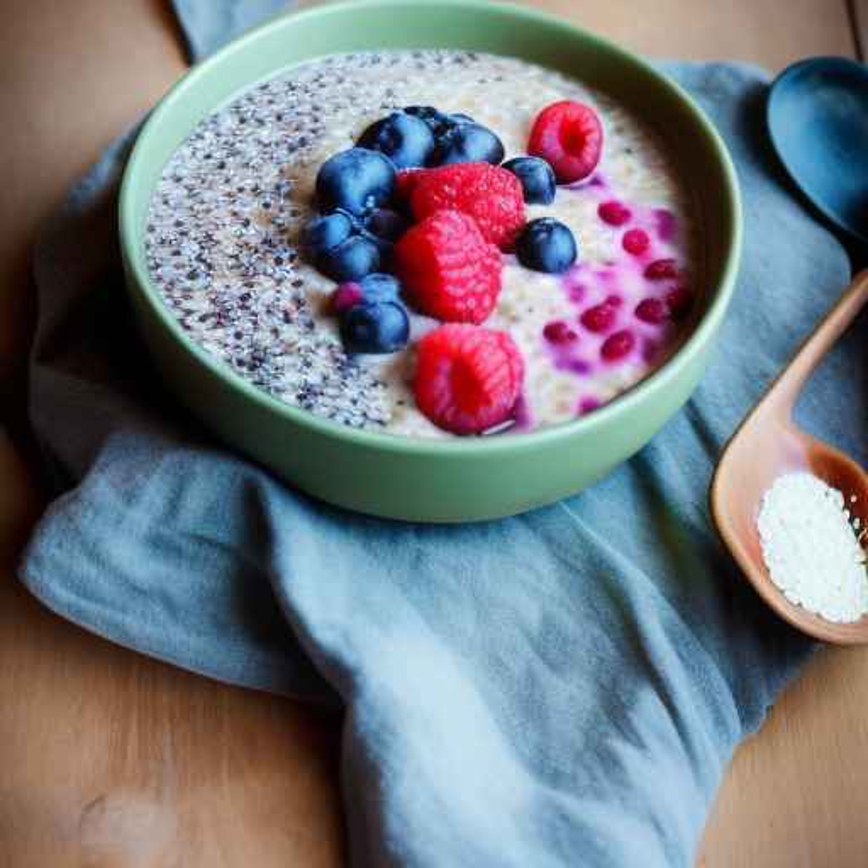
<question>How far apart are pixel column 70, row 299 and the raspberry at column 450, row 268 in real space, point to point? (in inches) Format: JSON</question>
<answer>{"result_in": 3.5}</answer>
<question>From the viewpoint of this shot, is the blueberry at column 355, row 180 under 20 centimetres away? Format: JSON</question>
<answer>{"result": false}</answer>
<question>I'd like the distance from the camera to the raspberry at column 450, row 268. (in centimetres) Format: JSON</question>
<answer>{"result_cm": 34.8}</answer>
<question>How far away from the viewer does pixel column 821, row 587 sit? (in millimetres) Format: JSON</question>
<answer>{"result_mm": 362}</answer>
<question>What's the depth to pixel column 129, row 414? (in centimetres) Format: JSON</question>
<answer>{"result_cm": 36.7}</answer>
